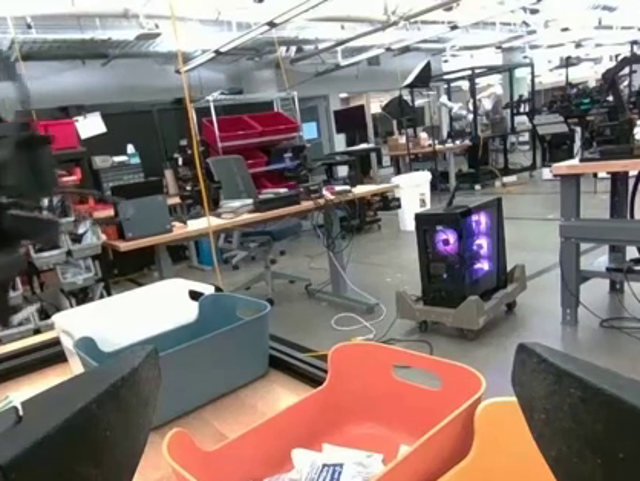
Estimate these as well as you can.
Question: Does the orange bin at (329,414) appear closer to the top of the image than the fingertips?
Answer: No.

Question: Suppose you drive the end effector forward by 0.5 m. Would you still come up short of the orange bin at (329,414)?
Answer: No.

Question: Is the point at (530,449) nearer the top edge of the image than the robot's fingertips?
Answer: No.

